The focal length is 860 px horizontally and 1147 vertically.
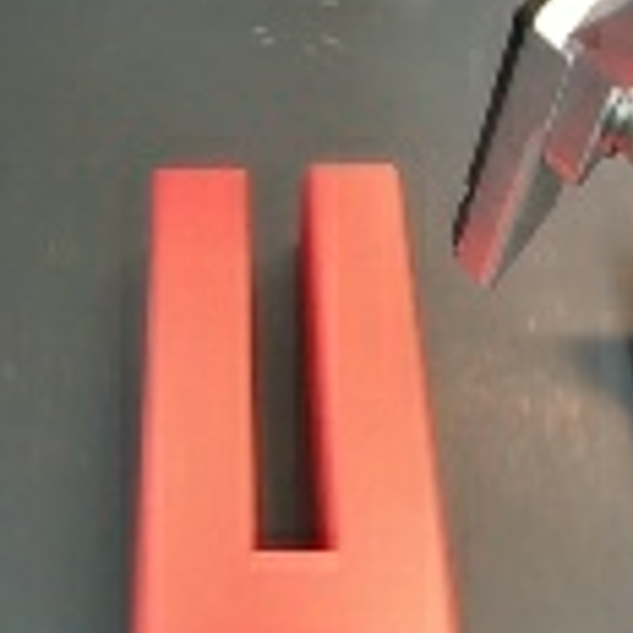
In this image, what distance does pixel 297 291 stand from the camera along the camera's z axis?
9.14 inches

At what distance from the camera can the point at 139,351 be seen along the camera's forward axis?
22.1 centimetres

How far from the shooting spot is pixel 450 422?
22.1cm

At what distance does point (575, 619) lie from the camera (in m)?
0.205

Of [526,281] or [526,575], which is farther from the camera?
[526,281]

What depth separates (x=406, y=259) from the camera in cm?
21.0

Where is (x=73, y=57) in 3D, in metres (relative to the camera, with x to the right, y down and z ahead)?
(-0.076, -0.061, 0.258)

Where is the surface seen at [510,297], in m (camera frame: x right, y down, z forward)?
(0.052, -0.004, 0.237)

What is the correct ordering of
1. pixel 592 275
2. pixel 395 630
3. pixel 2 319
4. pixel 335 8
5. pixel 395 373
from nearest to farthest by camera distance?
1. pixel 395 630
2. pixel 395 373
3. pixel 2 319
4. pixel 592 275
5. pixel 335 8

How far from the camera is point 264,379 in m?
0.221

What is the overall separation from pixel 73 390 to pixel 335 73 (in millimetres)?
109

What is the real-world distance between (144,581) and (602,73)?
0.116m

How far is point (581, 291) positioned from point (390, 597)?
9.6cm

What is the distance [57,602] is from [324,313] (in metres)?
0.078

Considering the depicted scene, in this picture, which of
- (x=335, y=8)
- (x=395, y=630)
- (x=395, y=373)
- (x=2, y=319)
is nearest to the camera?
(x=395, y=630)

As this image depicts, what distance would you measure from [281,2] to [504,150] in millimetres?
168

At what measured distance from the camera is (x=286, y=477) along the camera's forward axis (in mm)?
211

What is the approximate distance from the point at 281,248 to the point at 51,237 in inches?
2.51

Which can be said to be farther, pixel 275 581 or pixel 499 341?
pixel 499 341

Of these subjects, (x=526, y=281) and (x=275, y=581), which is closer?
(x=275, y=581)

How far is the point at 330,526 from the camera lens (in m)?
0.184

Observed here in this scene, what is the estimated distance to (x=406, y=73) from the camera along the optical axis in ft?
0.874

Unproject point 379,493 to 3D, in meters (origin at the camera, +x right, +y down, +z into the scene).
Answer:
(0.013, 0.028, 0.186)
